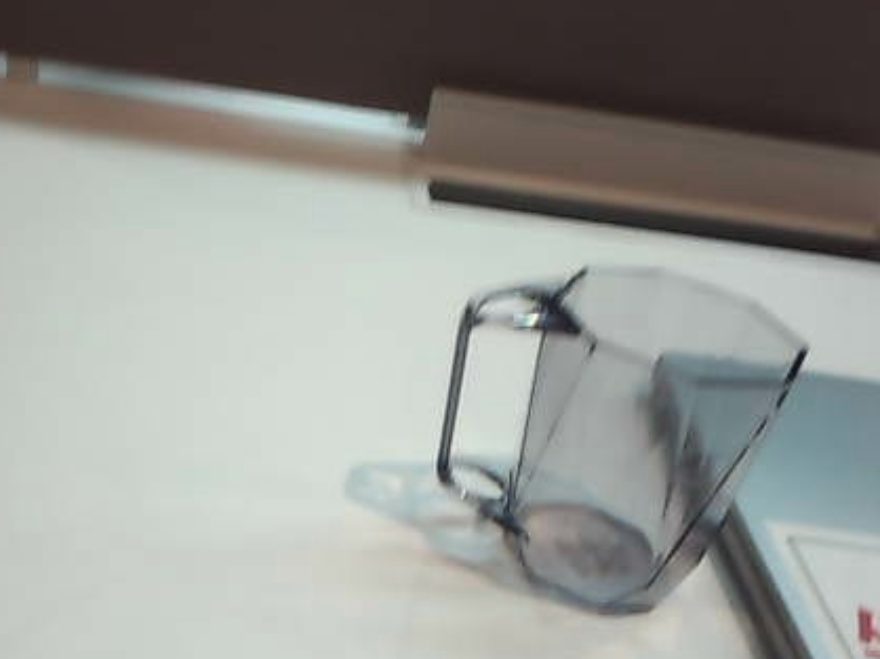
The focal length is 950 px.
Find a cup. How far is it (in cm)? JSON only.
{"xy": [664, 371], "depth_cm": 28.0}
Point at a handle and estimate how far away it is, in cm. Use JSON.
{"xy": [548, 316], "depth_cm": 31.3}
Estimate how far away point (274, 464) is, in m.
0.387
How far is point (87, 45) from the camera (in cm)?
73.4
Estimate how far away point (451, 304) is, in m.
0.538
